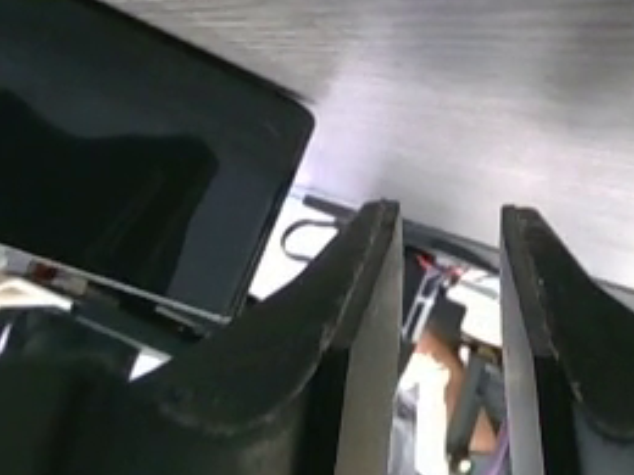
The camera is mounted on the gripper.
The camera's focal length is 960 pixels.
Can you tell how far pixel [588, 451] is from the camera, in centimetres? That's 5.0 cm.
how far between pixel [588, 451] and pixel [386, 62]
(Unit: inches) The distance is about 4.0 in.
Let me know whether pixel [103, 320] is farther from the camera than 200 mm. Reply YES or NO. YES
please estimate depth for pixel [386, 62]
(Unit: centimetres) It's about 14.4 cm away.
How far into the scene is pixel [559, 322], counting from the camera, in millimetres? That's 93 mm.
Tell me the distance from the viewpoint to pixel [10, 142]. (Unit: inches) Maybe 7.8 in.
